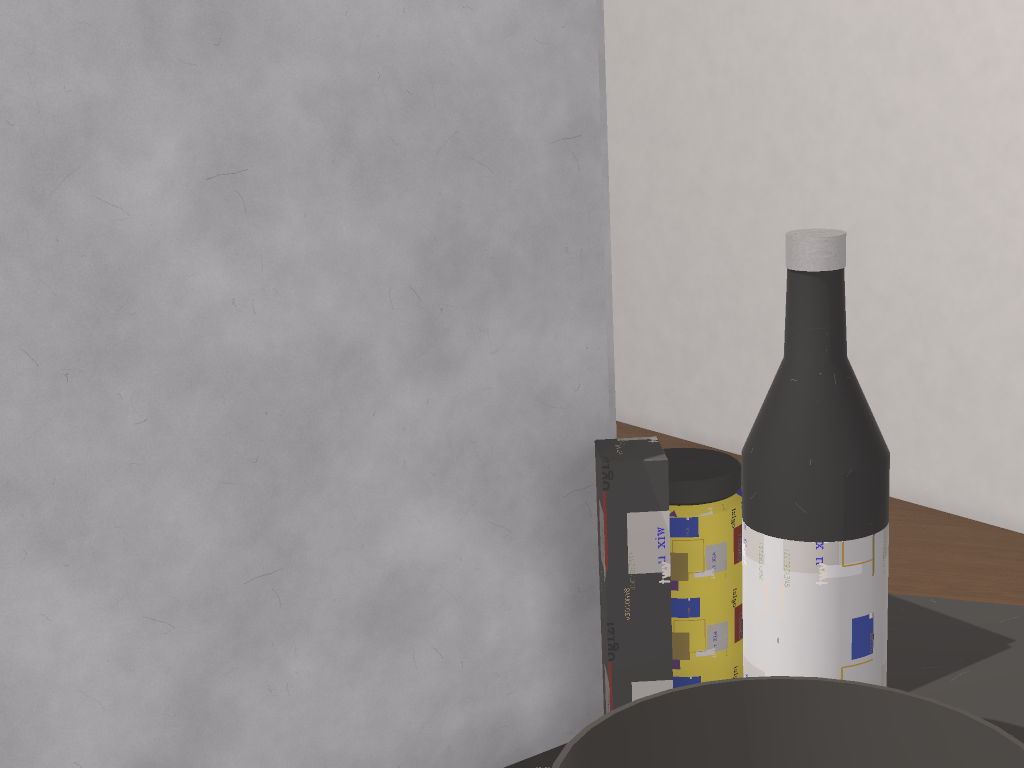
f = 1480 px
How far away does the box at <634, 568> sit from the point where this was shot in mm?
Around 806 millimetres.
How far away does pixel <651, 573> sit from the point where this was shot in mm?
Around 807 millimetres.
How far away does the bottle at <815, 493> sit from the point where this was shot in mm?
Around 738 millimetres.
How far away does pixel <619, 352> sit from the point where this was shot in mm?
Around 4501 millimetres.
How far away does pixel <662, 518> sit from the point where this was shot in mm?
Around 800 millimetres.
